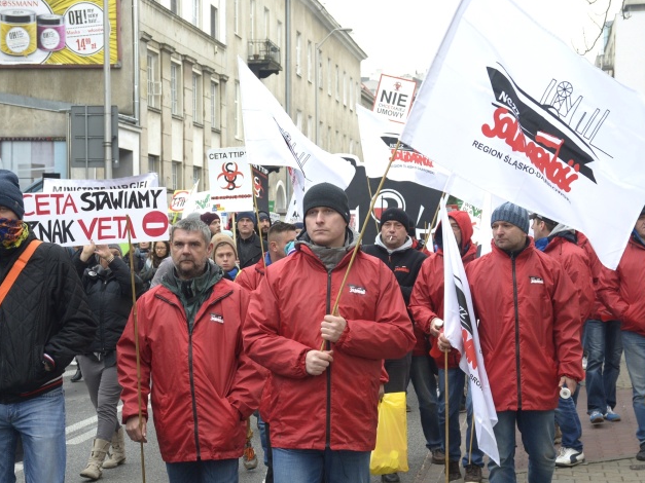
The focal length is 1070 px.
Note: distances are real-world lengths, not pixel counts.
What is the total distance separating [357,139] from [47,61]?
42986mm

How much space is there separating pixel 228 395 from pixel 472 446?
2912 millimetres

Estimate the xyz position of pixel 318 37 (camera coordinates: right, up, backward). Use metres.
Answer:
(-0.23, 11.29, -59.41)

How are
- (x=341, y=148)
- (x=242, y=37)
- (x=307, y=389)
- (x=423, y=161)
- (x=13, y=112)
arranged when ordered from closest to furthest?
(x=307, y=389), (x=423, y=161), (x=13, y=112), (x=242, y=37), (x=341, y=148)

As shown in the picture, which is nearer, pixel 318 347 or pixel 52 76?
pixel 318 347

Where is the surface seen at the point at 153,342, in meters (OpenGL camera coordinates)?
(-0.83, -0.50, -5.29)

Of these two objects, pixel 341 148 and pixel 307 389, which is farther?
pixel 341 148

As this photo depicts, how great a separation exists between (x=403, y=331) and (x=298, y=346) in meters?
0.52

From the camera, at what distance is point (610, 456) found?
839cm

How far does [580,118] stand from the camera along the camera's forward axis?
18.0ft

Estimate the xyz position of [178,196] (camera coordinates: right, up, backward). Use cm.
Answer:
(-300, 93, -2240)

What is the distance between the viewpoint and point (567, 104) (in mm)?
5474

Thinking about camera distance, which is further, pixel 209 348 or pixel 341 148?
pixel 341 148

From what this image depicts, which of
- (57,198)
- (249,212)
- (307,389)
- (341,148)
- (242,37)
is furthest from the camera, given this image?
(341,148)

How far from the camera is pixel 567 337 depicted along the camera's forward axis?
6.00 m

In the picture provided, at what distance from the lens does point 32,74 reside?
32.9 meters

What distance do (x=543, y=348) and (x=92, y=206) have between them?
3.15 m

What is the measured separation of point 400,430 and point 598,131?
2.42 meters

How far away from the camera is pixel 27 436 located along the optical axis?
5.10 metres

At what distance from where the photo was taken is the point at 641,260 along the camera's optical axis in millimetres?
8268

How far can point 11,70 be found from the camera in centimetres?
3298

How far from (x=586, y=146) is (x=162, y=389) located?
248cm

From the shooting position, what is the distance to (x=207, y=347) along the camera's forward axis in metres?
5.24
